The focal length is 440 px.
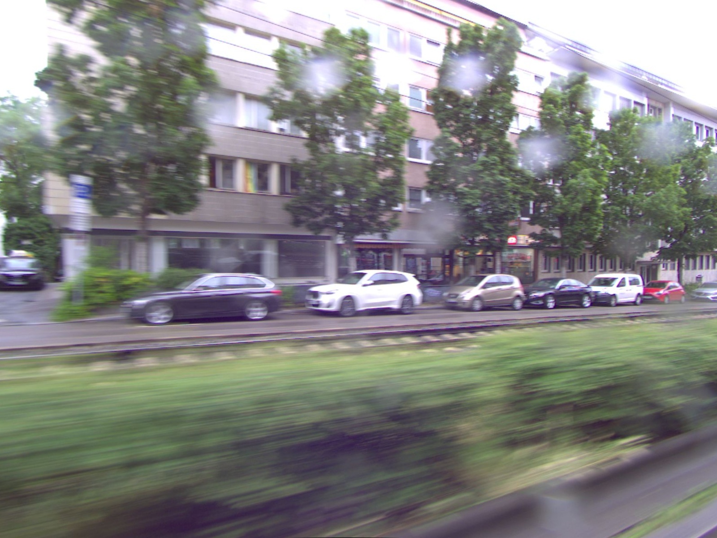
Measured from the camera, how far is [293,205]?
18.5 m

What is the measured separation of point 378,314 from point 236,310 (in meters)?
5.10

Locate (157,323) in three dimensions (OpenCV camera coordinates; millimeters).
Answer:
(-5559, 1455, 12078)

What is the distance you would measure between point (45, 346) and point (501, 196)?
61.7 ft

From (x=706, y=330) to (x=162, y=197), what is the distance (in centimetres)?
1346

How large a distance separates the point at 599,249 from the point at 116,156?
31213 mm

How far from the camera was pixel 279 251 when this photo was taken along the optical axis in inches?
1121

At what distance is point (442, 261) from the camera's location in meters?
28.1

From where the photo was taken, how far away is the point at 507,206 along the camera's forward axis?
21506mm

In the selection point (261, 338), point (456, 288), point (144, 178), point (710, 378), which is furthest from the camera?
point (456, 288)

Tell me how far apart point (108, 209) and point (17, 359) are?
8367 millimetres

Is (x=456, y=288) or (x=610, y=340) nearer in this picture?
(x=610, y=340)

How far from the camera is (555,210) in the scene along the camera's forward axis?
89.7ft

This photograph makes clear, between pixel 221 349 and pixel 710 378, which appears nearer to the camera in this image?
pixel 710 378

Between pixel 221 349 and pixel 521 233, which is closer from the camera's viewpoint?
pixel 221 349

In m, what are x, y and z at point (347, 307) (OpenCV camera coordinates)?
(-0.39, 1.30, 15.35)

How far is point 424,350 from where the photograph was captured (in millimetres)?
8710

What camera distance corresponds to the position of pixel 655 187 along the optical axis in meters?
27.3

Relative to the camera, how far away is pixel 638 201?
1116 inches

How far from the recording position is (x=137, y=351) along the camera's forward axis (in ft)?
25.2

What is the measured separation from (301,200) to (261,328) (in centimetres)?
814

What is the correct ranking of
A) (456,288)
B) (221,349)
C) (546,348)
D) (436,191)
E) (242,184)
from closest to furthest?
(546,348)
(221,349)
(456,288)
(242,184)
(436,191)

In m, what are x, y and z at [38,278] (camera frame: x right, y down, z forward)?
(-14.46, 0.42, 19.55)
